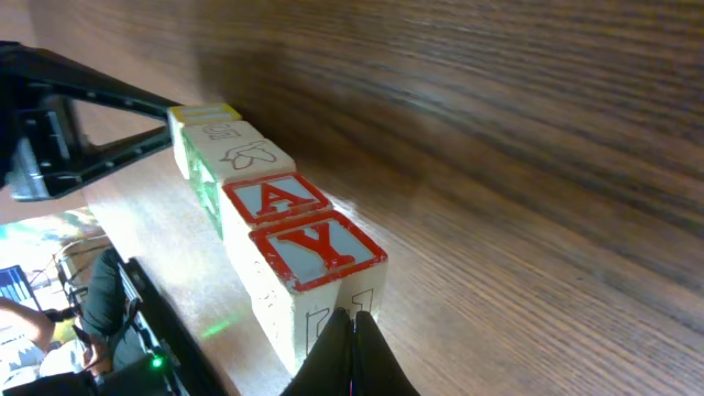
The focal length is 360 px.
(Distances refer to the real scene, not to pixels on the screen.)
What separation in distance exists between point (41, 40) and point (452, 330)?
2.701ft

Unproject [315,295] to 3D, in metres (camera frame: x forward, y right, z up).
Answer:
(0.089, -0.008, -0.025)

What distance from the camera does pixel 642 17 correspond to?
71 millimetres

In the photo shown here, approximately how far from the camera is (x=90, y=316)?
1578mm

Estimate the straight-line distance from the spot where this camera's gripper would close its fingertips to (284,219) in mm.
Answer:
38

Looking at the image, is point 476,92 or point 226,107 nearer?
point 476,92

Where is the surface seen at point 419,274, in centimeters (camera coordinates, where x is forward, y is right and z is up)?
(13.2, 2.6, -2.9)

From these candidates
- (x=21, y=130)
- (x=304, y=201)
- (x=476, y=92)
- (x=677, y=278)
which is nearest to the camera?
(x=677, y=278)

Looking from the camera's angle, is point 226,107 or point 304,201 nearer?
point 304,201

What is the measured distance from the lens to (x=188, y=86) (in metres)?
0.234

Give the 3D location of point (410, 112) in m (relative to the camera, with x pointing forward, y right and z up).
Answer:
(0.116, 0.020, 0.027)

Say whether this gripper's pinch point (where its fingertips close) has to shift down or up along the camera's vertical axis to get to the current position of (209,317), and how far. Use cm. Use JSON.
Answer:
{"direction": "down", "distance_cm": 7.9}

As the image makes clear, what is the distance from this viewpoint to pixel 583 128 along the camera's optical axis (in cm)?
8.3

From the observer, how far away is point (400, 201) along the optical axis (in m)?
0.129

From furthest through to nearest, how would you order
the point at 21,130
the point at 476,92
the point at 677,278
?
the point at 21,130
the point at 476,92
the point at 677,278

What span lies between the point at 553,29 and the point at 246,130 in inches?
5.10

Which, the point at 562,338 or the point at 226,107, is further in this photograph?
the point at 226,107

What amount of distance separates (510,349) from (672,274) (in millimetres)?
51

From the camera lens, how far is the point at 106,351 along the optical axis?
1.430 metres

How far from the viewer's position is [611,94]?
7.8 centimetres

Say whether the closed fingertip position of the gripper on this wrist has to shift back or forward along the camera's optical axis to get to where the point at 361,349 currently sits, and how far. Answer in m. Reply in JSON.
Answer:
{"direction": "back", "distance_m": 0.024}

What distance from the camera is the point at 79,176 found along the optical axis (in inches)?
7.10

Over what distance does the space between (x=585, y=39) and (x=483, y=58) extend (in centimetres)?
2.4

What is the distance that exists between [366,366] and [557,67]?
7.9cm

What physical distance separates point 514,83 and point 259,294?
3.66 inches

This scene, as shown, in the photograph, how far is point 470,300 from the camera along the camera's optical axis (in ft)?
0.389

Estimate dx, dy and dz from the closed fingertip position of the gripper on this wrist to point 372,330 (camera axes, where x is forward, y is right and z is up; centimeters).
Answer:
(-1.6, 0.5, 0.5)
